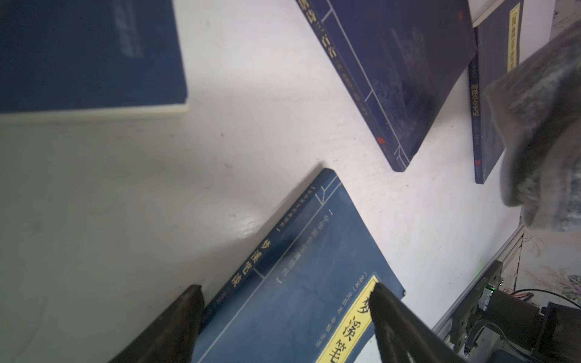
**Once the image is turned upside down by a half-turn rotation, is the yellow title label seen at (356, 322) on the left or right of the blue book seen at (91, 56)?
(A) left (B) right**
(A)

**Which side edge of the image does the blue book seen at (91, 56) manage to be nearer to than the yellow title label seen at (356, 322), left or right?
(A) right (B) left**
(B)

